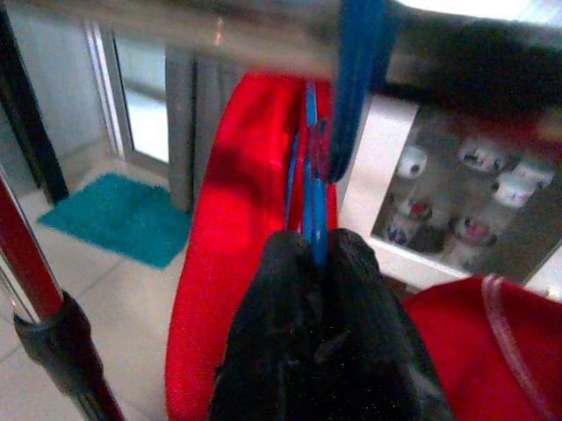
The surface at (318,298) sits 2.9 inches from the camera.
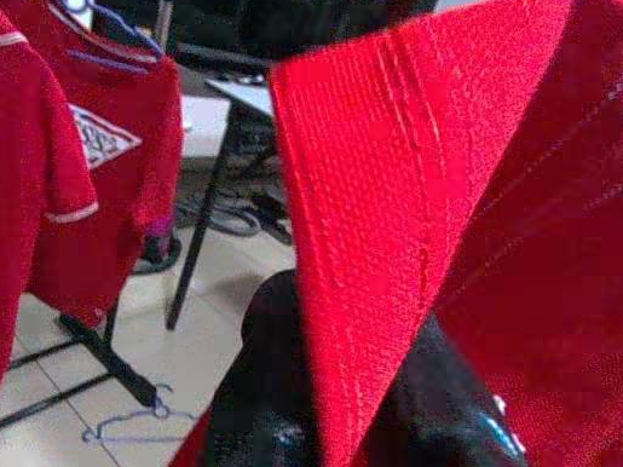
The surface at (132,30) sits 30.2 inches from the camera.
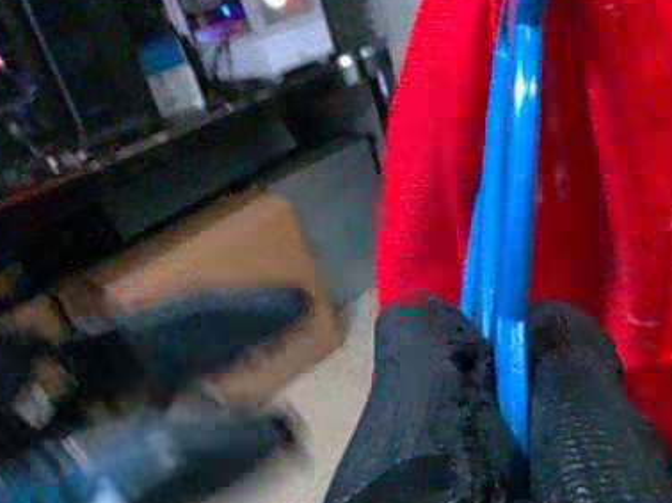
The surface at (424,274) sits 5.3 inches from the camera.
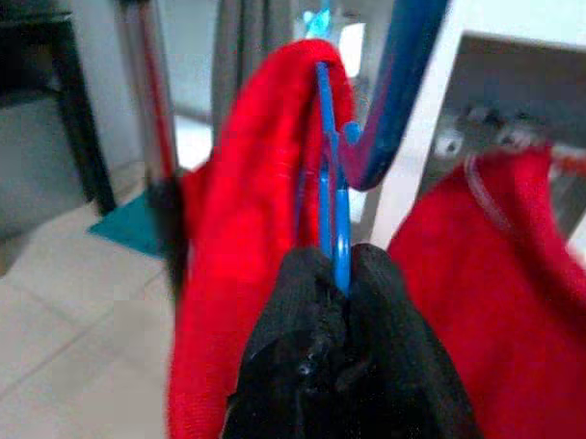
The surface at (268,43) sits 35.7 inches from the camera.
